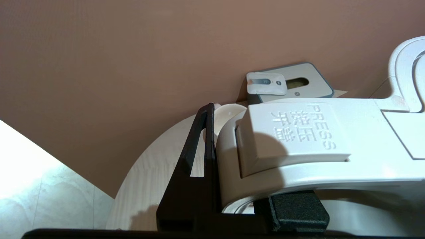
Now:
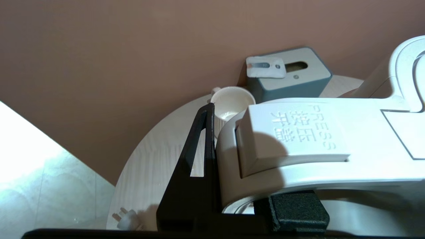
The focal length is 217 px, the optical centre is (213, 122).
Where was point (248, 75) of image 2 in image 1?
[248, 91]
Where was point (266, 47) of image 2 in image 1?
[266, 63]
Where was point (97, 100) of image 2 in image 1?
[95, 116]
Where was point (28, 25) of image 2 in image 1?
[26, 45]
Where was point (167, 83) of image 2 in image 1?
[167, 99]
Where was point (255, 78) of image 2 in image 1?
[256, 95]
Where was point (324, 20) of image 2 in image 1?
[325, 37]
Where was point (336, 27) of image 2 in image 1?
[337, 43]
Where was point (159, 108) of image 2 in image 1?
[158, 123]
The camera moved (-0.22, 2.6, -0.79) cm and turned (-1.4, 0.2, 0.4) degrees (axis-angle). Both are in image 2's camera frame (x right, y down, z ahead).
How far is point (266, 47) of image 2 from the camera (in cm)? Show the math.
In image 1: (266, 63)
Lens distortion: small
Without the rotation = (266, 63) rotated by (1.4, -0.2, -0.4) degrees = (265, 57)
Shift in y = 57 - 47 = 10 px
Pixels from centre = 57 - 122 = -65 px
Depth = (focal length * move down - pixels from centre * move ahead) / shift = (217 * 2.6 - (-65) * (-0.79)) / 10 = (564.2 - 51.35) / 10 = 512.85 / 10 = 51.3 cm
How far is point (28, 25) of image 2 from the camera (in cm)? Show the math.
In image 1: (26, 45)
Lens distortion: small
Without the rotation = (26, 45) rotated by (1.4, -0.2, -0.4) degrees = (22, 40)
Shift in y = 40 - 25 = 15 px
Pixels from centre = 40 - 122 = -82 px
Depth = (focal length * move down - pixels from centre * move ahead) / shift = (217 * 2.6 - (-82) * (-0.79)) / 15 = (564.2 - 64.78) / 15 = 499.42 / 15 = 33.3 cm
